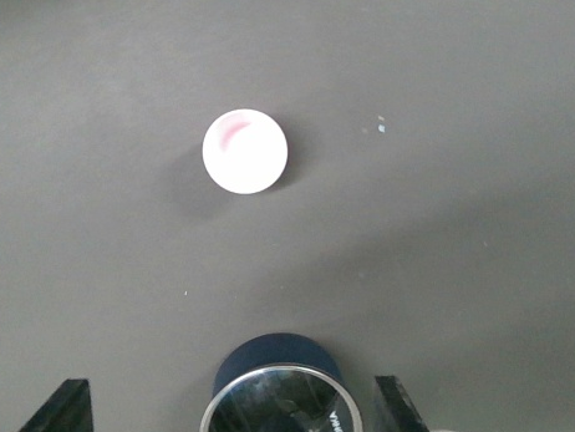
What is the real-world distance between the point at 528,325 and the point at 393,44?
368 mm

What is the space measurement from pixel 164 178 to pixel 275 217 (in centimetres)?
12.8

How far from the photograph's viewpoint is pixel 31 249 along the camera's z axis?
0.521 m

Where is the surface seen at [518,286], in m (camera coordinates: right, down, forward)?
(0.272, 0.084, 0.580)

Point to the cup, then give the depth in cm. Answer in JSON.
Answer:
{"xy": [244, 151], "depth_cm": 49.3}

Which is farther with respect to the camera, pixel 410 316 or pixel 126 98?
pixel 410 316

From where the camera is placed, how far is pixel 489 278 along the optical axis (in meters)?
0.574

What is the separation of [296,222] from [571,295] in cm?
34.4

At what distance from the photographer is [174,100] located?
504 millimetres

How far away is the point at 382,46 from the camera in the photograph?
0.511 metres

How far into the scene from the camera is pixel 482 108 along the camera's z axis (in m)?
0.534

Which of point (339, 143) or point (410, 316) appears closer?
point (339, 143)

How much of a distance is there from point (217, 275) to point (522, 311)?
366mm

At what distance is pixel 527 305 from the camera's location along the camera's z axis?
1.921ft

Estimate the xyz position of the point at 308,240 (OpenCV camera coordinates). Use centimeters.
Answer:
(2.2, 2.8, 54.7)

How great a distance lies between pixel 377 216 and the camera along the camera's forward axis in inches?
21.58

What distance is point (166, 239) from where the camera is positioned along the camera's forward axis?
533mm

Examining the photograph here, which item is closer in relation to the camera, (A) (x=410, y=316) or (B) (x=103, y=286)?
(B) (x=103, y=286)
